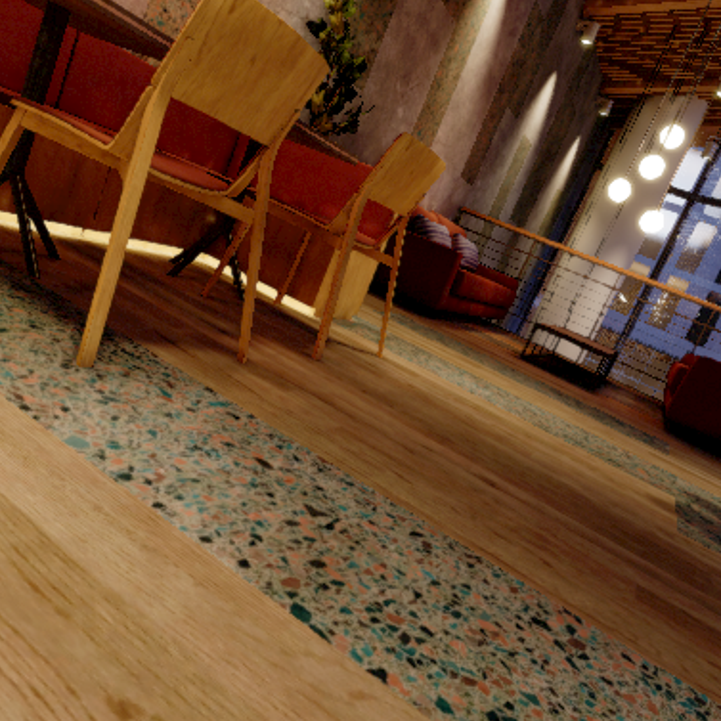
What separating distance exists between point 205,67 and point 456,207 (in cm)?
614

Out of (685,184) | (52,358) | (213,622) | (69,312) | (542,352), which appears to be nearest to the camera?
(213,622)

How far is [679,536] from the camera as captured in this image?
1910 millimetres

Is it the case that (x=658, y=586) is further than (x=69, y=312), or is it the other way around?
(x=69, y=312)

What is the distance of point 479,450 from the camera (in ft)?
6.34

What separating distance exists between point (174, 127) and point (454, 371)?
1.93 m

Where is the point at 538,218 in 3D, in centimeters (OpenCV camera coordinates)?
(312, -247, 1052)

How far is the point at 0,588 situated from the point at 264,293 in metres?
2.45

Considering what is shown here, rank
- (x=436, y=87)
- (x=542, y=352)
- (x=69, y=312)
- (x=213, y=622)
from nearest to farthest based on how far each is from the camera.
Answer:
(x=213, y=622)
(x=69, y=312)
(x=436, y=87)
(x=542, y=352)

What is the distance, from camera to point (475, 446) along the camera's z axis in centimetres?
196

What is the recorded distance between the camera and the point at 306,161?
343 cm

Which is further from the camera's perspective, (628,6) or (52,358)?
(628,6)

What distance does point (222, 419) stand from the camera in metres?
1.36

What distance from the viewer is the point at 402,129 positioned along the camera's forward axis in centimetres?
537

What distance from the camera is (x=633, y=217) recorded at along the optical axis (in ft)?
34.8

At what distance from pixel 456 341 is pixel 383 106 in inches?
82.6

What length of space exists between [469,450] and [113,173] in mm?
1850

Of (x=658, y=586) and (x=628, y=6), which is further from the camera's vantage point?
(x=628, y=6)

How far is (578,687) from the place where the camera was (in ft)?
3.04

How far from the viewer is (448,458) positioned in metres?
1.74

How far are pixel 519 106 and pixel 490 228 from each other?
171 cm

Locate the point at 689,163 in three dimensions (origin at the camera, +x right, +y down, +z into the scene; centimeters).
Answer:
(1831, -1093, 3308)

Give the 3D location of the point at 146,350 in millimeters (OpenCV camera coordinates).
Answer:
(-544, -25, 1592)
